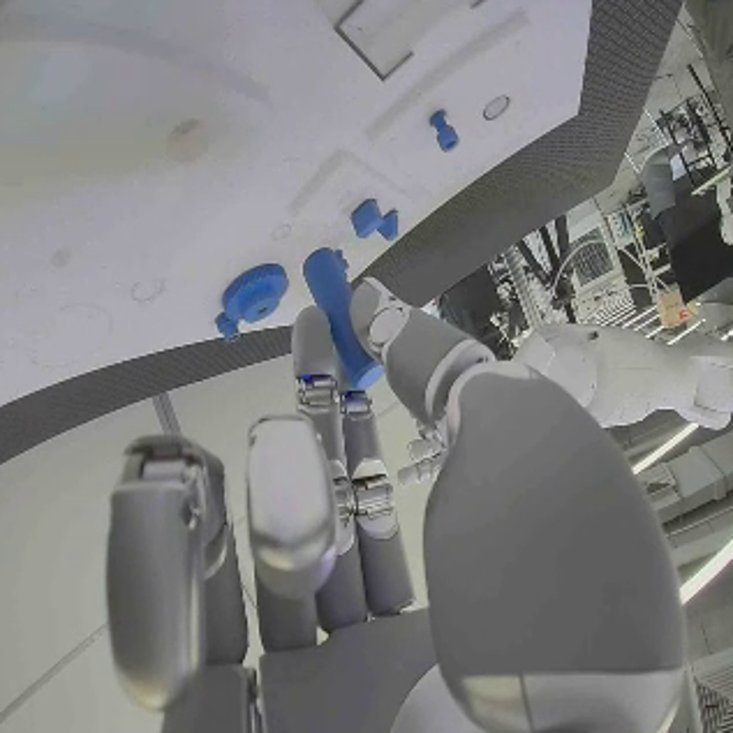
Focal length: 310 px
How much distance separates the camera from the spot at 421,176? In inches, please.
9.6 inches
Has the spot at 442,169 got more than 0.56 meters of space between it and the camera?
nope
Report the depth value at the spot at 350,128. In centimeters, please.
16.6 centimeters
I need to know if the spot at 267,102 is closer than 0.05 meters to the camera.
nope
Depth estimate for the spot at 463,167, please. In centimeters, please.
25.5 centimeters
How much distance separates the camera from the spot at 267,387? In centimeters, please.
95.1 centimeters
